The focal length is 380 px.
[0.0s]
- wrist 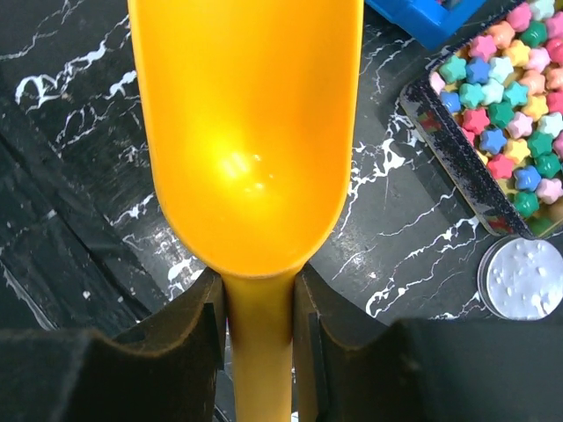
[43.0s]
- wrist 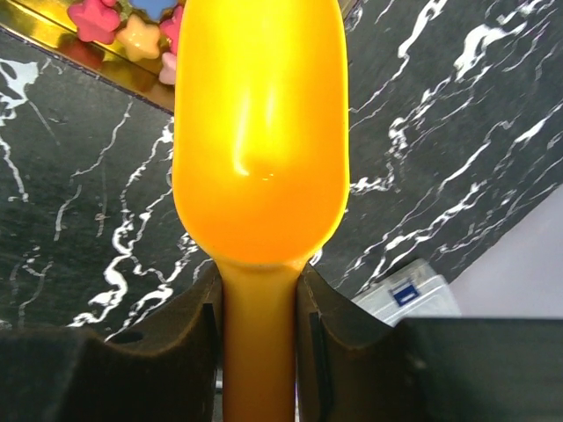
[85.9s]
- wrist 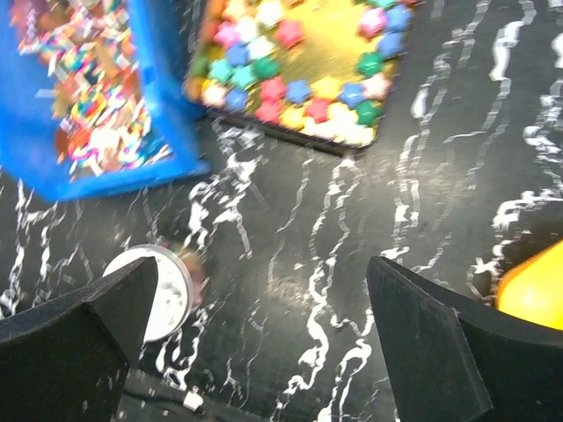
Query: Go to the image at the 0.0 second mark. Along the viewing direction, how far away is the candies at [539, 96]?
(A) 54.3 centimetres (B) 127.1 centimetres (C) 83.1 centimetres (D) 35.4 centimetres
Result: (D) 35.4 centimetres
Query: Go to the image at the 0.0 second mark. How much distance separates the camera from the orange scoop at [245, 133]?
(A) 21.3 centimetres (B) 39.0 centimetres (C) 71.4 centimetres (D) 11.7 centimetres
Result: (D) 11.7 centimetres
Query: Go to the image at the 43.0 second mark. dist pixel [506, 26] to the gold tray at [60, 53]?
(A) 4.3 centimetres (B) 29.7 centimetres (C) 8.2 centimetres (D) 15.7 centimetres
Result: (B) 29.7 centimetres
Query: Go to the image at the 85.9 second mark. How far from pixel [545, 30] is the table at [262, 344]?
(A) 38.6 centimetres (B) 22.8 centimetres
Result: (A) 38.6 centimetres
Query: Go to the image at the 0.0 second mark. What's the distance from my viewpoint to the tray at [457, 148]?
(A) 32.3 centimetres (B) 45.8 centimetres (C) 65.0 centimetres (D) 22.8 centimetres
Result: (A) 32.3 centimetres
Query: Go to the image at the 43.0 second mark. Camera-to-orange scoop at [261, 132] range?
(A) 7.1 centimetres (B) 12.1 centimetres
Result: (B) 12.1 centimetres
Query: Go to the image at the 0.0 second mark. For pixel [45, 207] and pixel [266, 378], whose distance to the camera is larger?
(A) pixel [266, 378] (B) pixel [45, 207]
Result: (B) pixel [45, 207]
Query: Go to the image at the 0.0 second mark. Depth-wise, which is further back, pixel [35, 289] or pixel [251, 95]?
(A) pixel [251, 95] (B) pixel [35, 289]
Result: (B) pixel [35, 289]
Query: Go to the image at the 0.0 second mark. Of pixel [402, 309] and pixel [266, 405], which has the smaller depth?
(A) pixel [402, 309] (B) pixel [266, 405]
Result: (B) pixel [266, 405]
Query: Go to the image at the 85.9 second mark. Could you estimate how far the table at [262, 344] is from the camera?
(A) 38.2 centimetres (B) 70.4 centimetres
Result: (A) 38.2 centimetres
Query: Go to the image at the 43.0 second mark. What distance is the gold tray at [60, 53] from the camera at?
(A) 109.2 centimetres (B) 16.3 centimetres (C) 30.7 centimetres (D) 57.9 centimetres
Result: (B) 16.3 centimetres
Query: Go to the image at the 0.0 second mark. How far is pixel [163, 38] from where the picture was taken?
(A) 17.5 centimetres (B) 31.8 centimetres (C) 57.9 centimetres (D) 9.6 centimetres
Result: (D) 9.6 centimetres
